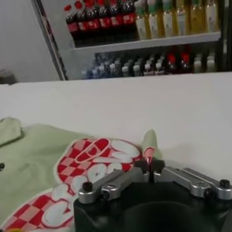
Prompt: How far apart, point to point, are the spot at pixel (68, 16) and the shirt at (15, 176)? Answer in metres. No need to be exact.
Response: 1.2 meters

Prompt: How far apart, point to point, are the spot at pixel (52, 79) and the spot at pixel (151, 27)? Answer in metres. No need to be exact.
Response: 1.5 meters

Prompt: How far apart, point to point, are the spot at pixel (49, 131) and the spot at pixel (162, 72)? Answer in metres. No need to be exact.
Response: 0.9 meters

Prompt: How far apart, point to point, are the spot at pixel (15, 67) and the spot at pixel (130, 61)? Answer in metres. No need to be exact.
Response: 1.6 meters

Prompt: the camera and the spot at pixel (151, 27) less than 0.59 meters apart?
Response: No

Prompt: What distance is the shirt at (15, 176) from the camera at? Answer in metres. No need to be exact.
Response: 0.3 meters

